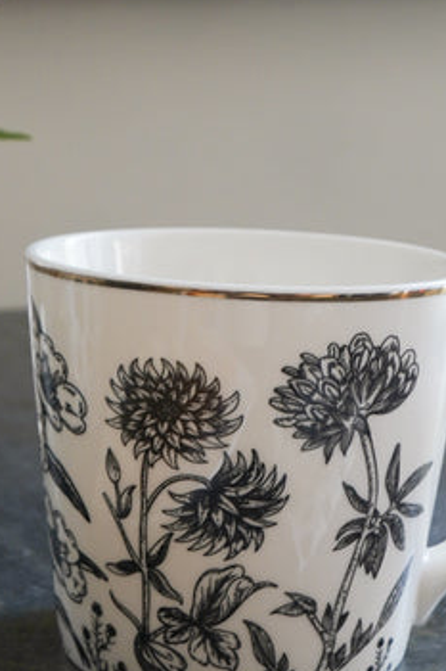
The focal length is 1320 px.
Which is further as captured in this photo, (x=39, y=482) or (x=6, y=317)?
(x=6, y=317)

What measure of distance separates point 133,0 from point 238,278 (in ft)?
4.80

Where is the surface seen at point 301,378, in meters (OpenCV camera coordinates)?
(0.02, 0.01, 0.39)

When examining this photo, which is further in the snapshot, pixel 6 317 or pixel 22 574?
pixel 6 317

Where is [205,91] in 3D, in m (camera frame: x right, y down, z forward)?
(-0.03, -0.36, 1.94)

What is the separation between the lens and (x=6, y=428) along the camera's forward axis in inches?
29.2

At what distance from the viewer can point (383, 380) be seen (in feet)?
1.32

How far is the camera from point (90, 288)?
0.40 metres

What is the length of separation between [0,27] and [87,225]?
0.33m

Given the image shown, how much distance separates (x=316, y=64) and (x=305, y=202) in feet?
0.66

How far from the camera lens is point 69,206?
6.62 feet

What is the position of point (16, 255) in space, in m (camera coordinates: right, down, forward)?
(-0.32, -0.12, 2.04)

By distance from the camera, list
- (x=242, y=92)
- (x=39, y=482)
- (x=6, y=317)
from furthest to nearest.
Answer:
(x=242, y=92) → (x=6, y=317) → (x=39, y=482)

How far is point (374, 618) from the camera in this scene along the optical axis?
0.42 meters

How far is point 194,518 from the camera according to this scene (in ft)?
1.31

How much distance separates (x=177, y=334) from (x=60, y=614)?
12cm

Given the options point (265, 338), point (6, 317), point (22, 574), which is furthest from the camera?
point (6, 317)

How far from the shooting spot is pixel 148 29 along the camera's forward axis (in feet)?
6.34

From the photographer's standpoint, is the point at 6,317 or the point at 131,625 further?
the point at 6,317

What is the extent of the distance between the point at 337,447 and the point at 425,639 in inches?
4.2

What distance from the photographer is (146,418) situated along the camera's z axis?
399 millimetres

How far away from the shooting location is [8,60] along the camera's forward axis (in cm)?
200

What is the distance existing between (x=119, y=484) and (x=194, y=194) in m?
1.59
